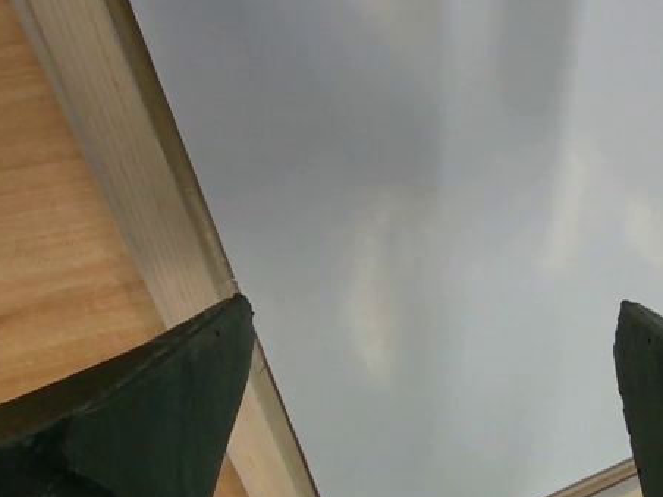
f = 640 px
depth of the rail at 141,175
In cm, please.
Around 15.6 centimeters.
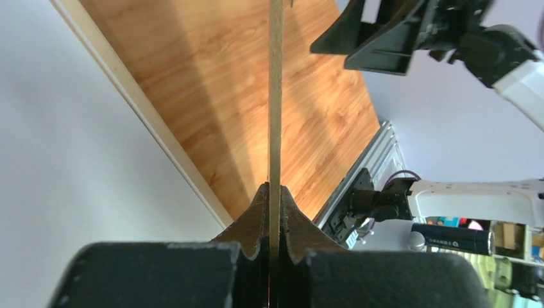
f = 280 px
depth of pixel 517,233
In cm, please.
Around 341.6 centimeters.
